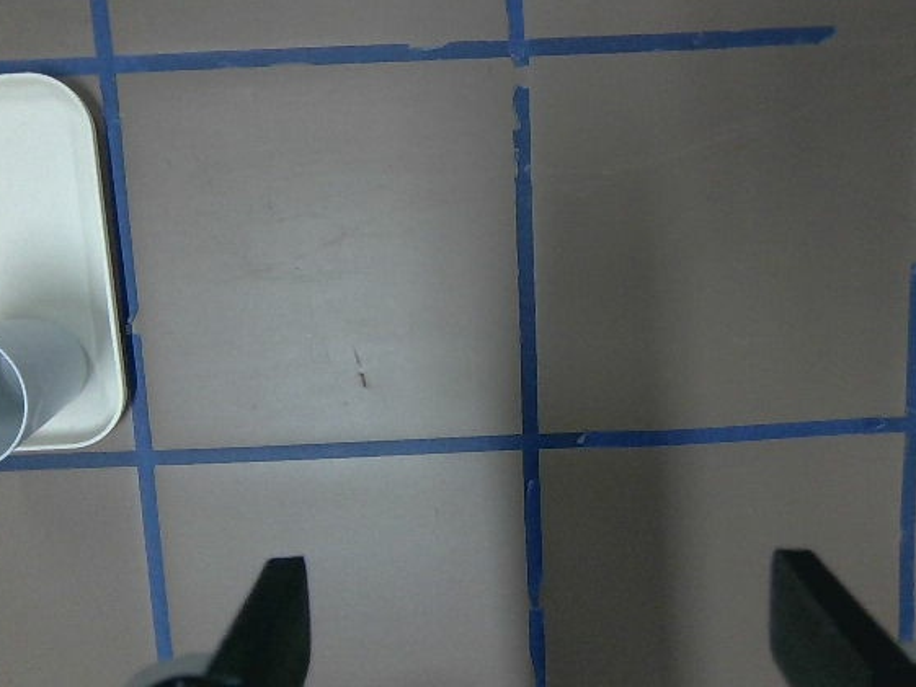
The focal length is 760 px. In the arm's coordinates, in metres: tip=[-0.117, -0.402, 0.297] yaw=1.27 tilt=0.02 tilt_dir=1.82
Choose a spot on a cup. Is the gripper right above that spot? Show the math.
Cup: at (17, 369)
Going straight down, the gripper lands at: (490, 341)
Gap right in the image: about -0.241 m
Gap up in the image: about 0.004 m
Image right, in the arm's axes = (cos(yaw), sin(yaw)) = (cos(1.27), sin(1.27)) = (0.296, 0.955)
Image up, in the arm's axes = (-sin(yaw), cos(yaw)) = (-0.955, 0.296)
Move = gap right * image right + gap up * image up = -0.241 * (0.296, 0.955) + 0.004 * (-0.955, 0.296) = (-0.075, -0.229) m
Goal = tip + move = (-0.117, -0.402) + (-0.075, -0.229) = (-0.192, -0.631) m
Length of the move = sqrt((-0.075)^2 + (-0.229)^2) = 0.241 m
Lined up (within 0.02 m)? 0.241 >= 0.02, so no
